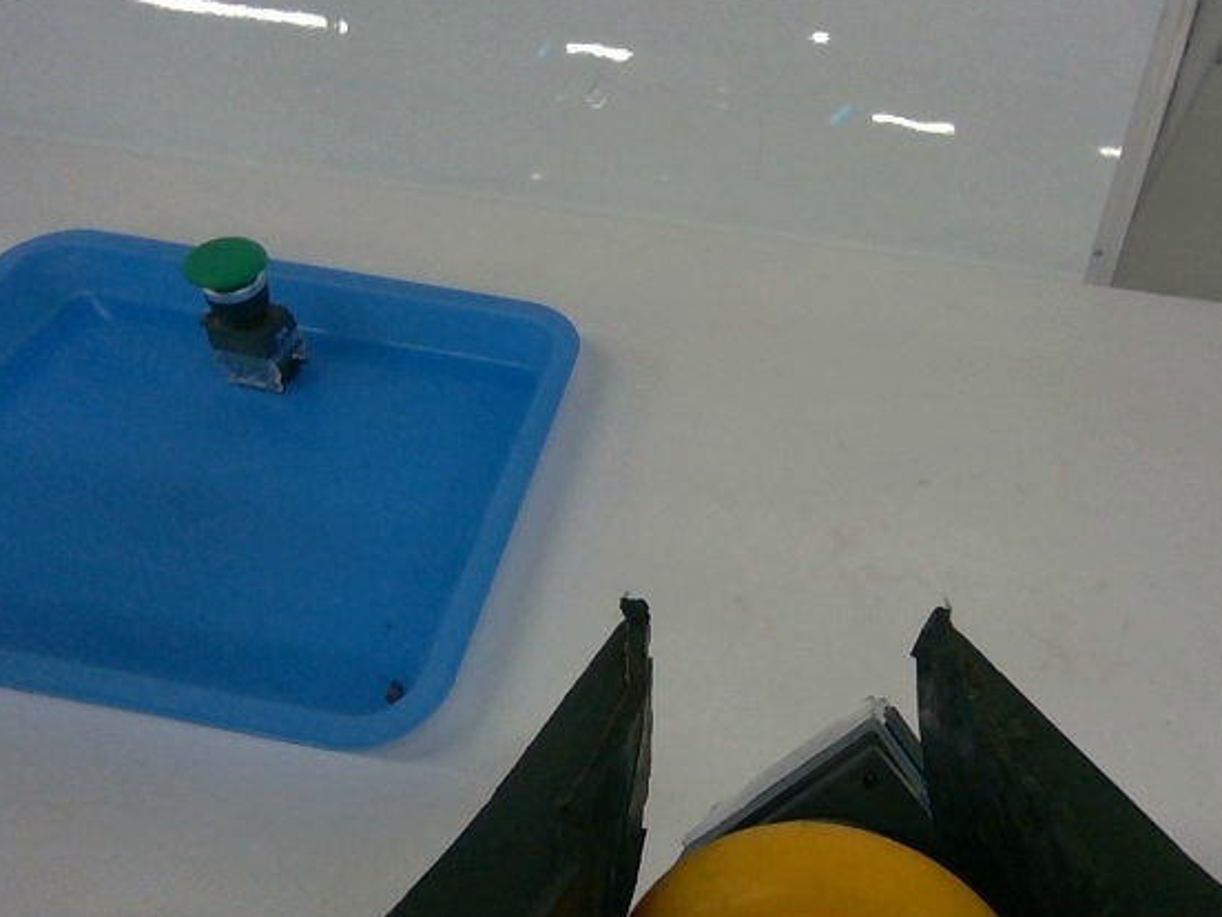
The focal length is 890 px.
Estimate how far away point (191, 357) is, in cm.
48.2
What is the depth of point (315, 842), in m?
0.328
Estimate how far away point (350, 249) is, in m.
0.562
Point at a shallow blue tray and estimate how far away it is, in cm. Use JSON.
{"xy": [213, 552], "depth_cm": 40.2}
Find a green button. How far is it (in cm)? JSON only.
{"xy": [224, 264], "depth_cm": 42.2}
